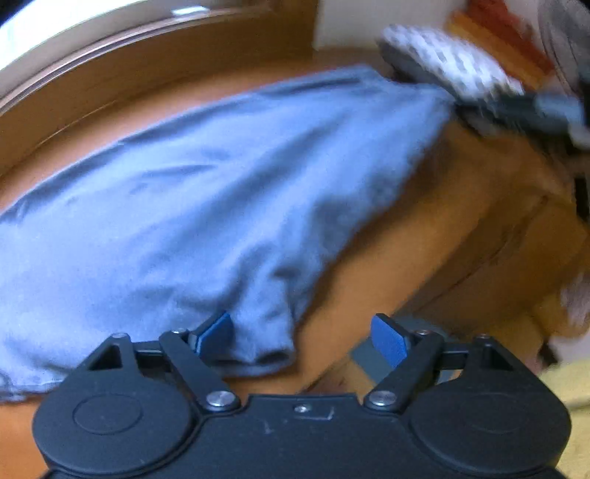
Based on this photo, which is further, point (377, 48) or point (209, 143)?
point (377, 48)

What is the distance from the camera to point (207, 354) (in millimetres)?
103

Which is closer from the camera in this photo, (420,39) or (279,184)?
(279,184)

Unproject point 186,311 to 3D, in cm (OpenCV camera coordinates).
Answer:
(-6.0, 3.5, 13.7)

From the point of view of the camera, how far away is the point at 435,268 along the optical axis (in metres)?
0.190

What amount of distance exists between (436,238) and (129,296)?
0.734 ft

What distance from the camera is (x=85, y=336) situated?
118 millimetres

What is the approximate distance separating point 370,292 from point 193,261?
0.111 meters

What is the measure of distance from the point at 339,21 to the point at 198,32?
11.05 inches

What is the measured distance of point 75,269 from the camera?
0.454ft

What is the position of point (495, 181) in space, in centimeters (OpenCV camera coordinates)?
(25.5, -8.4, 27.9)

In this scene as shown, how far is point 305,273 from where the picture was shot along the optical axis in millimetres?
156

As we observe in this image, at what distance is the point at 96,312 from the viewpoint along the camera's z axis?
12.8 cm

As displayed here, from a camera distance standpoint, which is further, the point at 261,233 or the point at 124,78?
the point at 124,78

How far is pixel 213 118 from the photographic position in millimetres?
230

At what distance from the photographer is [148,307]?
136 millimetres

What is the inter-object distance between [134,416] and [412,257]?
0.191m

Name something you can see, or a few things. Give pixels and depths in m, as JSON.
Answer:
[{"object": "blue-grey garment", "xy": [192, 199], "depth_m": 0.171}]
